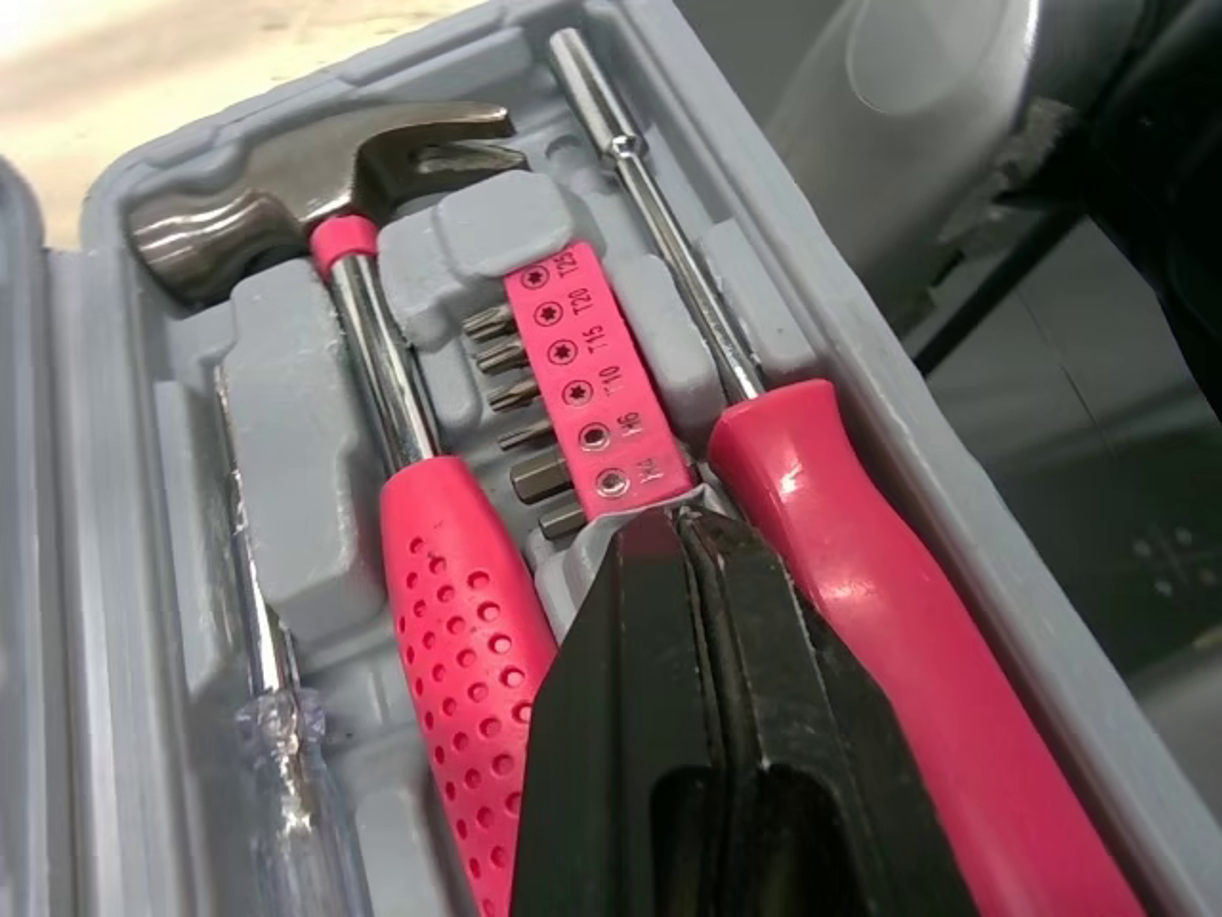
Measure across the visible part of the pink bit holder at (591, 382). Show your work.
Actual size ≈ 1.5 cm
Edge pixels: (543, 400), (641, 364)
Apparent size = sqrt((641 - 543)^2 + (400 - 364)^2) = 104 px
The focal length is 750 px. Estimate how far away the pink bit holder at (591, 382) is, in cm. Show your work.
Distance = focal length * actual size / apparent size = 750 * 1.5 / 104 = 10.8 cm
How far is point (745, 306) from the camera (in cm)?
11.1
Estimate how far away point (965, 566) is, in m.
0.09
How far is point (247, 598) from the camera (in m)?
0.11
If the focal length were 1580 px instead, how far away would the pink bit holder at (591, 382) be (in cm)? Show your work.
Distance = focal length * actual size / apparent size = 1580 * 1.5 / 104 = 22.8 cm
